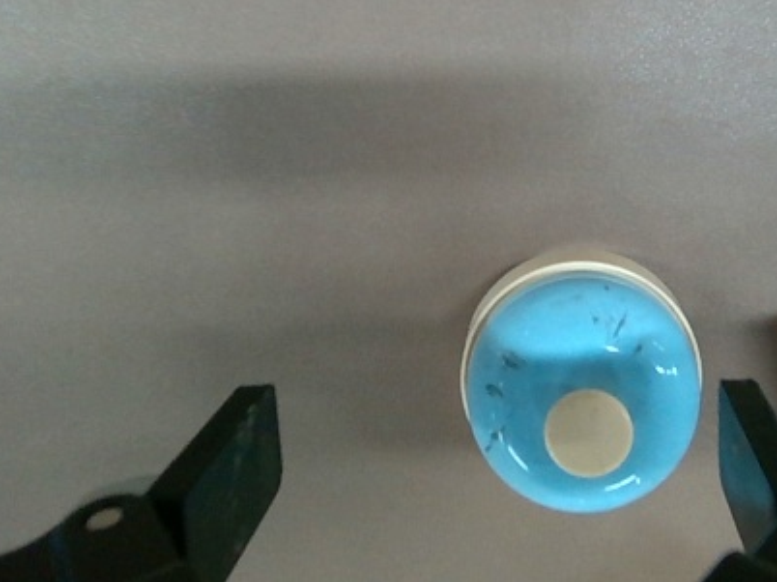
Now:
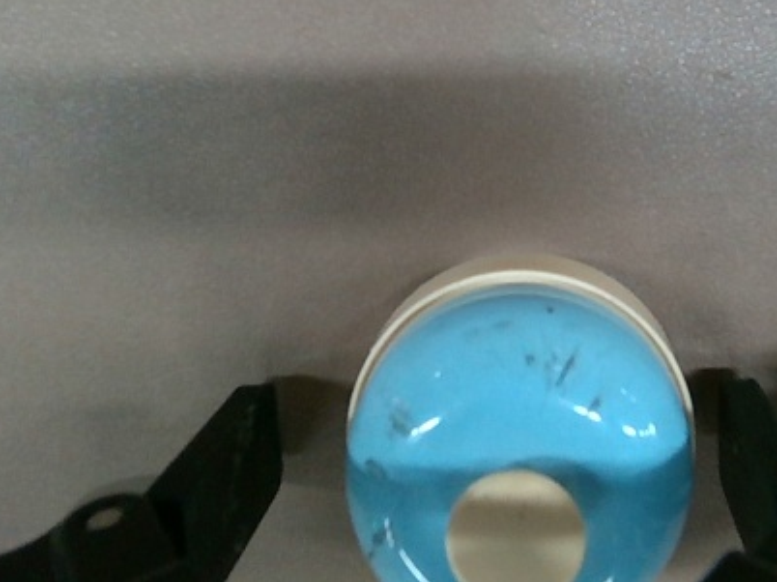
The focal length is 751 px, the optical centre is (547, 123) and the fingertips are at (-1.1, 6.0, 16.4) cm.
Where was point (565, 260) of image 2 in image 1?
[615, 255]
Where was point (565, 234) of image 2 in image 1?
[610, 236]
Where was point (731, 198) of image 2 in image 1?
[728, 211]
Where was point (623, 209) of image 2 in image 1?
[651, 218]
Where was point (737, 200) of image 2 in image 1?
[732, 212]
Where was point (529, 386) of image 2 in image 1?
[595, 336]
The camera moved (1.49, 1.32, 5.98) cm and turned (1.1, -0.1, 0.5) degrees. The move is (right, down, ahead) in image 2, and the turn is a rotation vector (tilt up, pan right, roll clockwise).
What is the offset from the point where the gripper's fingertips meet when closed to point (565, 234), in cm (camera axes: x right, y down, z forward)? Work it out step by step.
In image 1: (610, 236)
Lens distortion: small
With the camera's turn undone = (610, 236) rotated by (-1.1, 0.1, -0.5) degrees = (613, 250)
Parallax in x = 613 - 565 = 48 px
Pixels from centre = 613 - 547 = 66 px
Depth = (focal length * move right - pixels from centre * move ahead) / parallax = (751 * 1.49 - 66 * 5.98) / 48 = (1118.99 - 394.68) / 48 = 724.31 / 48 = 15.1 cm
Right of the camera = (x - centre x) * depth / focal length = (565 - 547) * 15.1 / 751 = 0.4 cm
Down from the camera = (y - centre y) * depth / focal length = (234 - 123) * 15.1 / 751 = 2.2 cm
From the fingertips = (right, down, depth) - fingertips = (0.4, 2.2, 15.1) - (-1.1, 6.0, 16.4) = (1.5, -3.8, -1.3) cm
Would the fingertips close on that exact spot? no
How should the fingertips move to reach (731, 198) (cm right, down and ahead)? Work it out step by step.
In image 1: (728, 211)
Lens distortion: small
With the camera's turn undone = (728, 211) rotated by (-1.1, 0.1, -0.5) degrees = (731, 224)
Parallax in y = 224 - 198 = 26 px
Pixels from centre = 224 - 123 = 101 px
Depth = (focal length * move down - pixels from centre * move ahead) / parallax = (751 * 1.32 - 101 * 5.98) / 26 = (991.32 - 603.98) / 26 = 387.34 / 26 = 14.9 cm
Right of the camera = (x - centre x) * depth / focal length = (731 - 547) * 14.9 / 751 = 3.7 cm
Down from the camera = (y - centre y) * depth / focal length = (198 - 123) * 14.9 / 751 = 1.5 cm
From the fingertips = (right, down, depth) - fingertips = (3.7, 1.5, 14.9) - (-1.1, 6.0, 16.4) = (4.8, -4.5, -1.5) cm
Would the fingertips close on that exact spot? no
